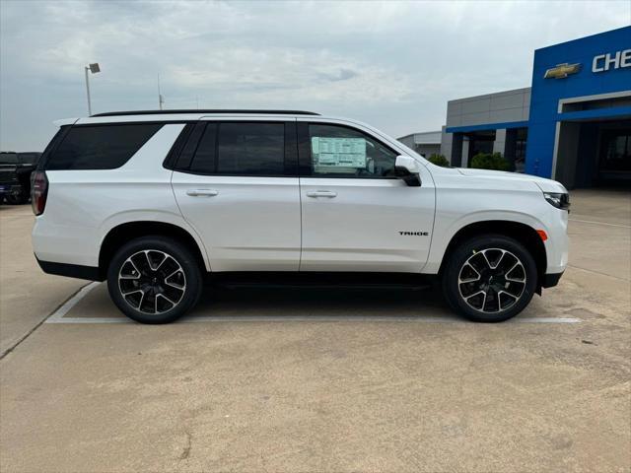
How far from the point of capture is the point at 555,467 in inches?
98.5

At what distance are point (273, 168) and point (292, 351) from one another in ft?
5.31

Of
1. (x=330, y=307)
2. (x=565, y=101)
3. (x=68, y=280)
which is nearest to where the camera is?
(x=330, y=307)

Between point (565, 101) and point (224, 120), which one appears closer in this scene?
point (224, 120)

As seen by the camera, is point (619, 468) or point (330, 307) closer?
point (619, 468)

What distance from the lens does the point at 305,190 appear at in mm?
4336

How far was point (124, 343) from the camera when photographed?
163 inches

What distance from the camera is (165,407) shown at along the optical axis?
3086 mm

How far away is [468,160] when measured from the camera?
133 ft

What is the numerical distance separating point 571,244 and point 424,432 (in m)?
7.56

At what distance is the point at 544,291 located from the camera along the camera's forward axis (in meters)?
5.77

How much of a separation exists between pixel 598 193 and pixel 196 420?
23.3 m

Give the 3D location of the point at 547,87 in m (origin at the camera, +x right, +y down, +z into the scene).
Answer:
(10.76, -6.92, 22.83)

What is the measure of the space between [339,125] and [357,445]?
282 cm

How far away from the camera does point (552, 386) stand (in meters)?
3.35

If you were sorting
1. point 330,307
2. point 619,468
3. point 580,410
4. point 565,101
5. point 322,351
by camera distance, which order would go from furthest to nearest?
1. point 565,101
2. point 330,307
3. point 322,351
4. point 580,410
5. point 619,468

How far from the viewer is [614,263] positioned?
7.35m

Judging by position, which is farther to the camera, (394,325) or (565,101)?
(565,101)

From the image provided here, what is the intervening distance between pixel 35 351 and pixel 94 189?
4.66 ft

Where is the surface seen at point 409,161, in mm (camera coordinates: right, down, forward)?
(792, -634, 4141)

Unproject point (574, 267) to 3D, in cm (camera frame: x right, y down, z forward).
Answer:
(370, 44, 704)

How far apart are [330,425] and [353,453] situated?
296 mm

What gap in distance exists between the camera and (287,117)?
14.9 ft
